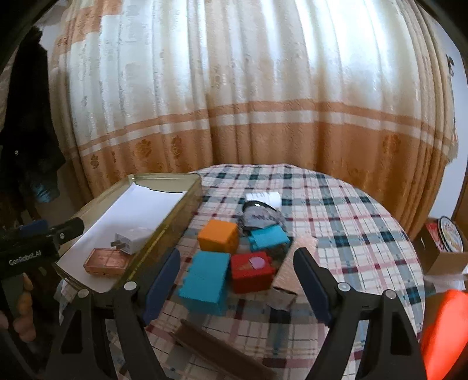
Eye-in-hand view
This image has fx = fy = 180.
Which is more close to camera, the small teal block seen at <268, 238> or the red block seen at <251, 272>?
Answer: The red block is the nearer one.
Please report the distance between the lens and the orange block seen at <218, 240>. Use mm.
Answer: Its depth is about 202 millimeters.
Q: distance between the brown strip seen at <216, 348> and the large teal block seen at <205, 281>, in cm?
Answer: Around 6.8 centimeters, point to point.
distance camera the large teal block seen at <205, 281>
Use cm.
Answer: Estimated at 16.2 centimeters.
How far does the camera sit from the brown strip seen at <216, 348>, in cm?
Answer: 11.2 centimeters.
